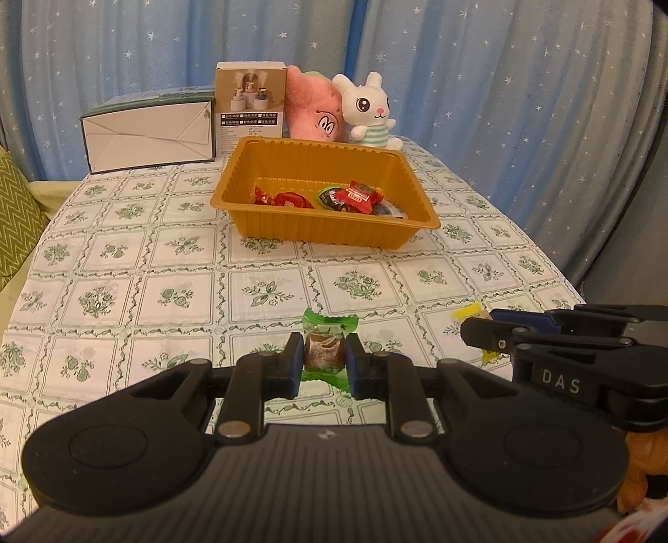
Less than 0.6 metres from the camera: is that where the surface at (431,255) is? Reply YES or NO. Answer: YES
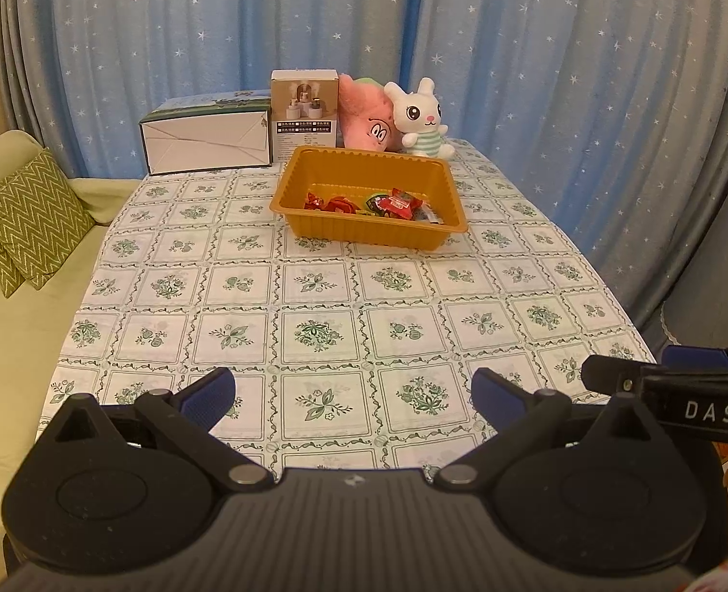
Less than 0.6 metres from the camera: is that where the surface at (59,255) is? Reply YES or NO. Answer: NO
